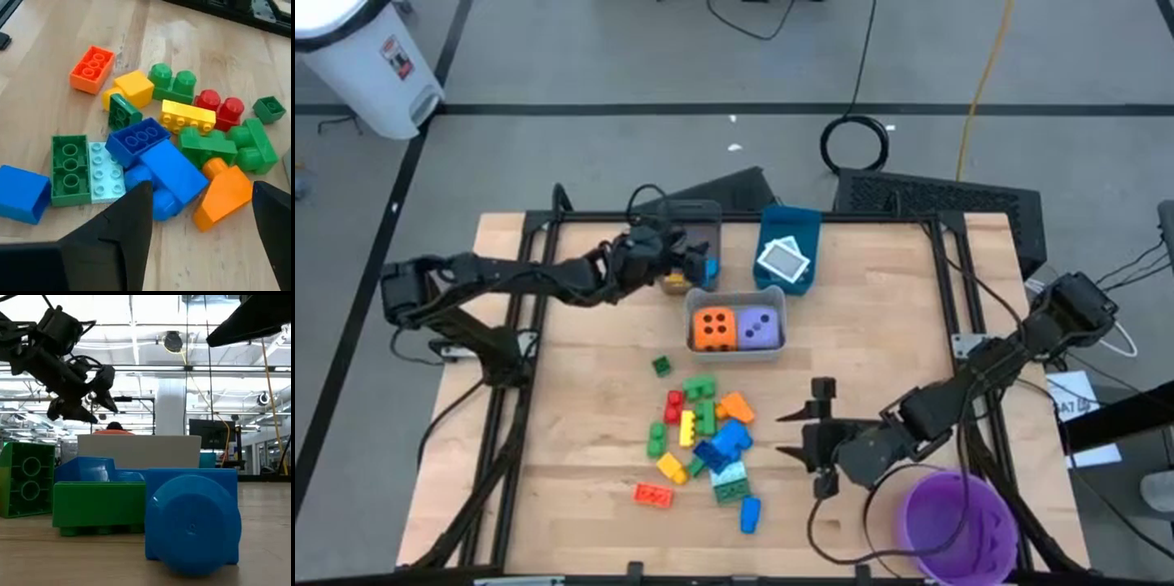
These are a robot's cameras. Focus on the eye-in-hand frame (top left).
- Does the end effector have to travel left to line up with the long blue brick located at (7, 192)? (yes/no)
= Yes.
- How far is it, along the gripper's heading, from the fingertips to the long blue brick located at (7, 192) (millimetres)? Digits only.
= 77
